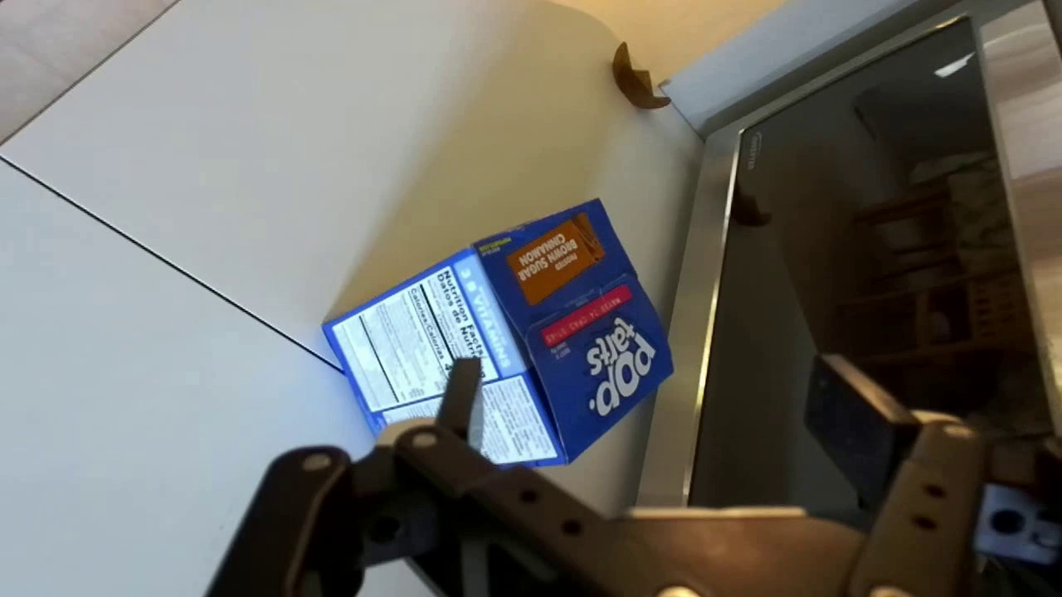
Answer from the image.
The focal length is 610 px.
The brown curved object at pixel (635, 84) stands 2.3 cm high.
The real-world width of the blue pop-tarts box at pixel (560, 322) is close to 9.3 cm.
